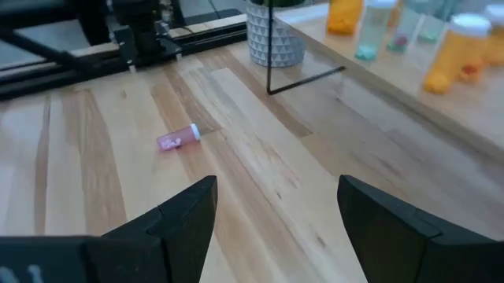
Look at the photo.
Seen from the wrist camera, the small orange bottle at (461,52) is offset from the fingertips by 0.157 metres to the right.
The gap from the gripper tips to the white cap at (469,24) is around 0.210 metres.
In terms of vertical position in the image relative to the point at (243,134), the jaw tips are further down.
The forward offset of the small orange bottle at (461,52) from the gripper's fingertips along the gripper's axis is 0.124 metres.
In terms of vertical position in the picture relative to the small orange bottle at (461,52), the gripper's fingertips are further down.
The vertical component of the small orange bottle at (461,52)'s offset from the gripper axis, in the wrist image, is 0.052 metres up.
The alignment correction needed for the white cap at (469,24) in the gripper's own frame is 0.155 metres to the right and 0.072 metres up.
